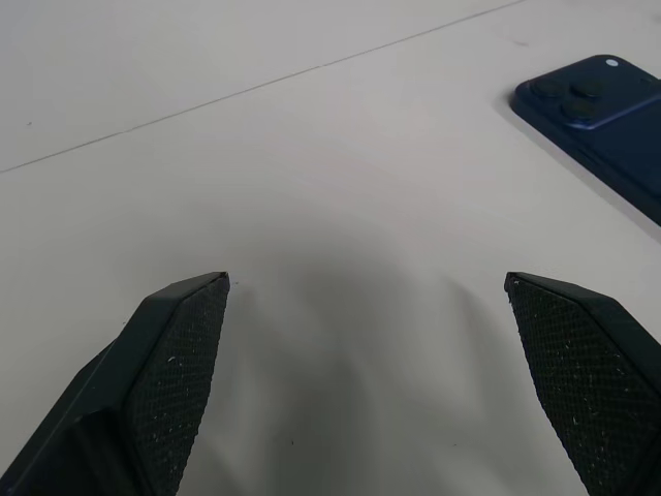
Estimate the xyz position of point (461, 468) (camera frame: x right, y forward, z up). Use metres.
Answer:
(0.034, 0.104, -0.057)

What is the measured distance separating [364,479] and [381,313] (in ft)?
0.159

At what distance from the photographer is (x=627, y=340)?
0.212 feet

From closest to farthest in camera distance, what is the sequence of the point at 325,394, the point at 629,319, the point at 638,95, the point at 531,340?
1. the point at 629,319
2. the point at 531,340
3. the point at 325,394
4. the point at 638,95

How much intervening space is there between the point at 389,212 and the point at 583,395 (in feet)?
0.318

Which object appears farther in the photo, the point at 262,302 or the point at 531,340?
the point at 262,302

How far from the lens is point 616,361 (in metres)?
0.063

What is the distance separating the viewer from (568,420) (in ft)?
0.247

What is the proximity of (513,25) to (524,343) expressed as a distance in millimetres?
232

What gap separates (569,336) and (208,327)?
2.85 inches

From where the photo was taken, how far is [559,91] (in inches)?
7.57

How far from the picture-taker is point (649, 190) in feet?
0.526

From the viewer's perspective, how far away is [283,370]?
0.119 metres

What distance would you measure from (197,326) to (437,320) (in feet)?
0.259

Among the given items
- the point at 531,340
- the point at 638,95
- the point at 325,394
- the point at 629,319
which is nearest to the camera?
the point at 629,319

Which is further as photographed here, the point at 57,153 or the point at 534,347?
the point at 57,153

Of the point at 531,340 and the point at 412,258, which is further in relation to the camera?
the point at 412,258

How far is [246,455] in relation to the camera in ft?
0.343

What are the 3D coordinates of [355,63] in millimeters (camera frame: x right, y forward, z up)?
(13, 218, 102)

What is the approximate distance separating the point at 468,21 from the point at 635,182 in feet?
0.484

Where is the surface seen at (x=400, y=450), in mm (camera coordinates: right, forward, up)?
(19, 108, -54)

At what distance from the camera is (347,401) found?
115mm

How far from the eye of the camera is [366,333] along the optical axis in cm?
12.7
